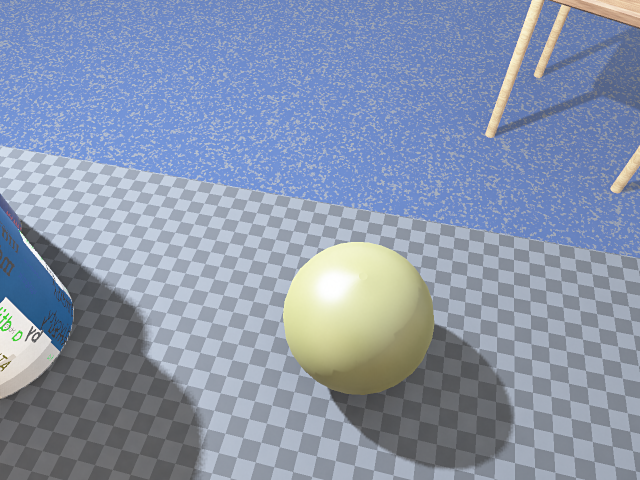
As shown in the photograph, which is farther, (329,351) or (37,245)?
(37,245)

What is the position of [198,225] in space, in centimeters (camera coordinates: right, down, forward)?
(-7.3, -0.9, 29.3)

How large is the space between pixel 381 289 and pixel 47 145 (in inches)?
61.71

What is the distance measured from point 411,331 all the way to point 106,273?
175 millimetres

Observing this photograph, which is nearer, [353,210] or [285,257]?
[285,257]

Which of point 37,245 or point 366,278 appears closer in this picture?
point 366,278

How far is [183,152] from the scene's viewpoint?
1.456 metres

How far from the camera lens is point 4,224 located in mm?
199

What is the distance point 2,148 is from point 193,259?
0.560 feet

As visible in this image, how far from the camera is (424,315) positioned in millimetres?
197

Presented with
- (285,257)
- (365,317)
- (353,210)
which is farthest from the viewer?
(353,210)

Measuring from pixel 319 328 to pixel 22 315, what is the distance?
0.128m

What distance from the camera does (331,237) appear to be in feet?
0.943

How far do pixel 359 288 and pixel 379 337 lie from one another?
2.0cm

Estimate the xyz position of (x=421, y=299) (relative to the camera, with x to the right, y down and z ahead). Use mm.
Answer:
(41, 24, 198)

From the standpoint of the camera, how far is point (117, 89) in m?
1.638

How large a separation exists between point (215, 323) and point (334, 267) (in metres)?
0.088

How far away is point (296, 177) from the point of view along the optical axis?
4.575 ft

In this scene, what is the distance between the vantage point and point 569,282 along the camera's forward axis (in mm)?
269

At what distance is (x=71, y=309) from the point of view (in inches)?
9.87

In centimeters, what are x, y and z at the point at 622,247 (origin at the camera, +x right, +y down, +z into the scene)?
(77.1, 1.9, 124.7)

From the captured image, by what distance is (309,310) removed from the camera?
194 mm

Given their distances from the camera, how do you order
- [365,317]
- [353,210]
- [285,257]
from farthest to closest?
[353,210] > [285,257] > [365,317]
